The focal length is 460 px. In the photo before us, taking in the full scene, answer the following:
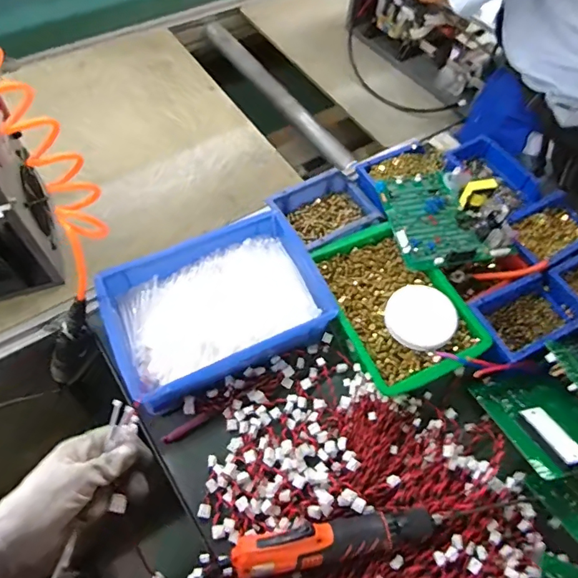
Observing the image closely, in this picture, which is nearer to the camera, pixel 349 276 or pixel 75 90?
pixel 349 276

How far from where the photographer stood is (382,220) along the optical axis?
728 millimetres

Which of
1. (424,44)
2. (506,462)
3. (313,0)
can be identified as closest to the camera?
(506,462)

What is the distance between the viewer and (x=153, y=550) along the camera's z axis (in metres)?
1.126

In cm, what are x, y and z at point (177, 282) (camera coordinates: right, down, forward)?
(-16.7, -1.0, 69.2)

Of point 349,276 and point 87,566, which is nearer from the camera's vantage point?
point 349,276

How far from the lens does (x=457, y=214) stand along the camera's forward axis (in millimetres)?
730

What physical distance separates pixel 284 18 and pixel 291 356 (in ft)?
3.016

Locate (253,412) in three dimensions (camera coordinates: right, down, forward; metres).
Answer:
(-0.048, 0.169, 0.631)

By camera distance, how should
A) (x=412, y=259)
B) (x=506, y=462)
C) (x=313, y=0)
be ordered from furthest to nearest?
(x=313, y=0), (x=412, y=259), (x=506, y=462)

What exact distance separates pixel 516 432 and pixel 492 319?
19.1 centimetres

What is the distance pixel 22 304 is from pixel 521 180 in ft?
2.820

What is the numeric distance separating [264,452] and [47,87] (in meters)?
0.848

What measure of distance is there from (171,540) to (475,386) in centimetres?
85.7

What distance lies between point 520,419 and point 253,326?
0.369m

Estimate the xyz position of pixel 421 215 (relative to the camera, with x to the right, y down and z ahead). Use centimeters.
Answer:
(21.0, -11.8, 73.3)

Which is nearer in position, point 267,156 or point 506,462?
point 506,462

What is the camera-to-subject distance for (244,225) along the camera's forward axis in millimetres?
718

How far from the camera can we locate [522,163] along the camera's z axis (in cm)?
82.0

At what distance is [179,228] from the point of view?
818mm

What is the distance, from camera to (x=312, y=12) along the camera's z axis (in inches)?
46.14

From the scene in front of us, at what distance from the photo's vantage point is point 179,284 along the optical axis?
0.691 meters

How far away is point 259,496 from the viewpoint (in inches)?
22.82
